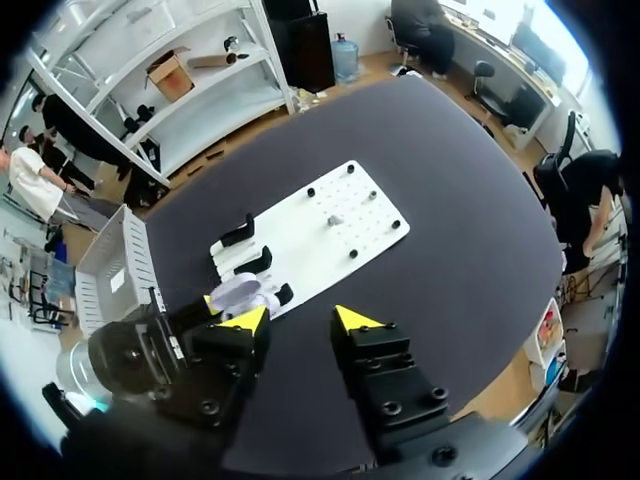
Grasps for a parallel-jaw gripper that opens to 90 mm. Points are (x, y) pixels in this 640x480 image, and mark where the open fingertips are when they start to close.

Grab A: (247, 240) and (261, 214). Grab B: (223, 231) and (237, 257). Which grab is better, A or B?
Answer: B

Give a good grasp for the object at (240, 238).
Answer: [[238, 226], [247, 246]]

